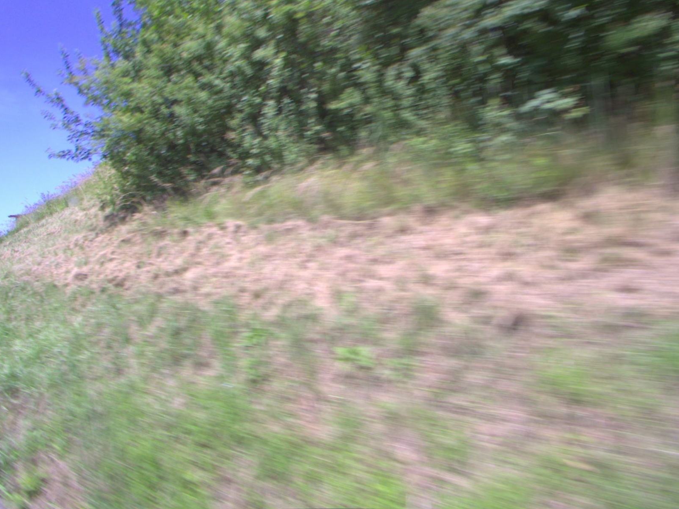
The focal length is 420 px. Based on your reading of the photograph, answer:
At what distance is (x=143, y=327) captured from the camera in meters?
3.91

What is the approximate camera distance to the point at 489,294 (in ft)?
8.94

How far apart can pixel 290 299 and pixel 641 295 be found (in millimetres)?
2354

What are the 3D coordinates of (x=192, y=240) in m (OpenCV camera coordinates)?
(-1.88, -0.17, 5.31)

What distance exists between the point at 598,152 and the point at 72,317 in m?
5.54

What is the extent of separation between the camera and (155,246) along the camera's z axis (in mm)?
5782

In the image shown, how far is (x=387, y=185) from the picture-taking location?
4.09m

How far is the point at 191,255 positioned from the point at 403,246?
106 inches

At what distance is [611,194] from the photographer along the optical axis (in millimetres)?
3116

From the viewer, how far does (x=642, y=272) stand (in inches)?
99.8

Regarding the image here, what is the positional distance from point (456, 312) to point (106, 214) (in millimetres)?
7825

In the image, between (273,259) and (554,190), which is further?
(273,259)

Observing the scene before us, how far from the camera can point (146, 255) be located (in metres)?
5.54

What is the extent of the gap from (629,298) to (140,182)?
7.20m

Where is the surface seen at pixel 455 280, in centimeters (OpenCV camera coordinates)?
(81, 17, 293)

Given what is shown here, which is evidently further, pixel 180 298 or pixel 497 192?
pixel 180 298

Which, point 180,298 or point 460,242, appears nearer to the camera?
point 460,242

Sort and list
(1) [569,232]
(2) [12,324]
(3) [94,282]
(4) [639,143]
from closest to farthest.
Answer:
(1) [569,232]
(4) [639,143]
(2) [12,324]
(3) [94,282]

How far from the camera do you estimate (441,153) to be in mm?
4198

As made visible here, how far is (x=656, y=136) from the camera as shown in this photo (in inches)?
128

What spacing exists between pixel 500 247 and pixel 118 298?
3878 mm

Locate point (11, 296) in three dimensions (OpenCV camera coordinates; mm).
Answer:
(-4724, 583, 5928)

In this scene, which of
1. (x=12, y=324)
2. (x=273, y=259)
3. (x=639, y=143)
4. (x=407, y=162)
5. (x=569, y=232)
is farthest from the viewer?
(x=12, y=324)
